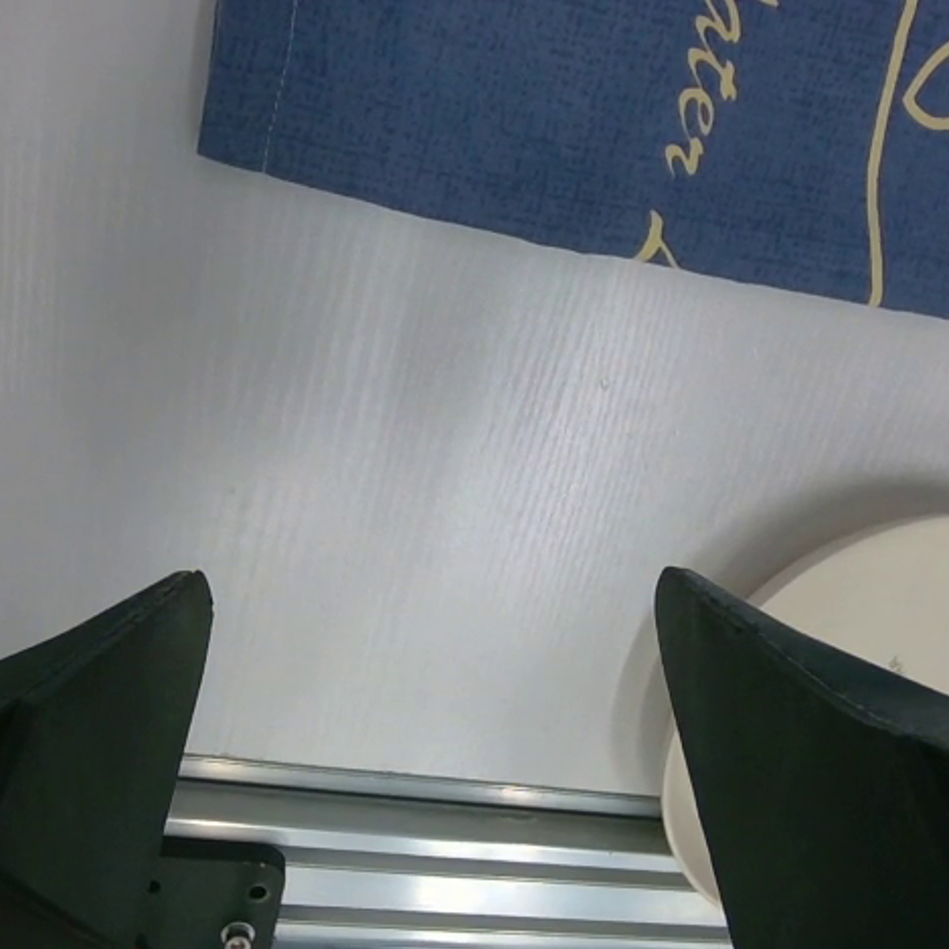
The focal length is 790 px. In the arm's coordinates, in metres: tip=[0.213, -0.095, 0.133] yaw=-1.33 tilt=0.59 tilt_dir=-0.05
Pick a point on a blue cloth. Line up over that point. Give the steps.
Blue cloth: pixel (863, 150)
Where the gripper would land: (366, 436)
Offset right in the image ≈ 0.163 m
Offset up in the image ≈ 0.090 m
Image right, in the arm's axes = (cos(yaw), sin(yaw)) = (cos(-1.33), sin(-1.33)) = (0.238, -0.971)
Image up, in the arm's axes = (-sin(yaw), cos(yaw)) = (0.971, 0.238)
Move = offset right * image right + offset up * image up = 0.163 * (0.238, -0.971) + 0.090 * (0.971, 0.238) = (0.126, -0.137) m
Target = tip + move = (0.213, -0.095) + (0.126, -0.137) = (0.339, -0.232) m
Distance to move = sqrt(0.126^2 + (-0.137)^2) = 0.186 m
Lined up to begin with (within 0.02 m)? 0.186 >= 0.02, so no
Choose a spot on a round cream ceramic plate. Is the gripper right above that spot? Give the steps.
Round cream ceramic plate: pixel (947, 601)
Where the gripper would land: (366, 436)
Offset right in the image ≈ 0.232 m
Offset up in the image ≈ -0.078 m
Image right, in the arm's axes = (cos(yaw), sin(yaw)) = (cos(-1.33), sin(-1.33)) = (0.238, -0.971)
Image up, in the arm's axes = (-sin(yaw), cos(yaw)) = (0.971, 0.238)
Move = offset right * image right + offset up * image up = 0.232 * (0.238, -0.971) + (-0.078) * (0.971, 0.238) = (-0.021, -0.244) m
Target = tip + move = (0.213, -0.095) + (-0.021, -0.244) = (0.192, -0.339) m
Distance to move = sqrt((-0.021)^2 + (-0.244)^2) = 0.245 m
Lined up (within 0.02 m)? 0.245 >= 0.02, so no
